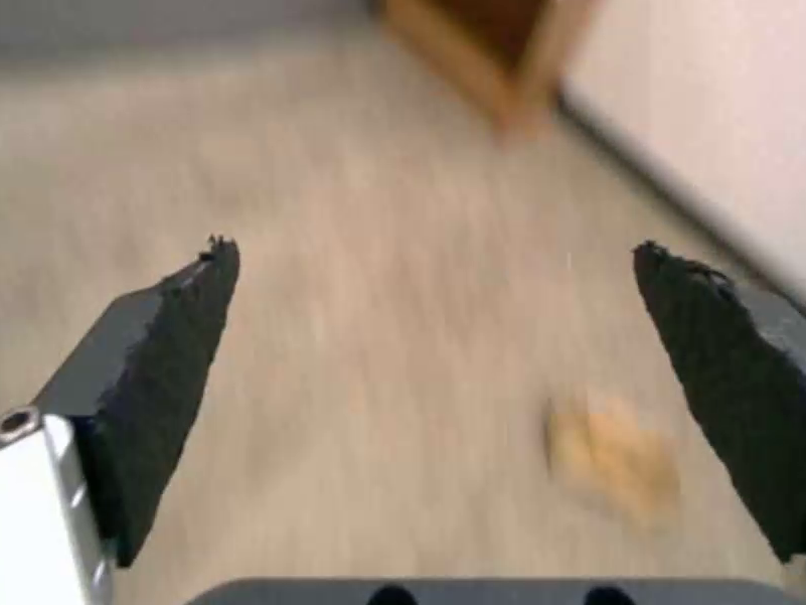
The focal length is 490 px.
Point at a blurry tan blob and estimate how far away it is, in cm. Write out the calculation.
Location: (616, 458)
Opposite edges: (542, 416), (679, 485)
Size in pixels = sqrt((679 - 542)^2 + (485 - 416)^2) = 153 px
Actual size ≈ 20.7 cm
Distance from the camera = focal length * actual size / size in pixels = 490 * 20.7 / 153 = 66.3 cm
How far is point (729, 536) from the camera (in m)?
0.632
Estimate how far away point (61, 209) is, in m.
0.534
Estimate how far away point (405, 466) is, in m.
0.520
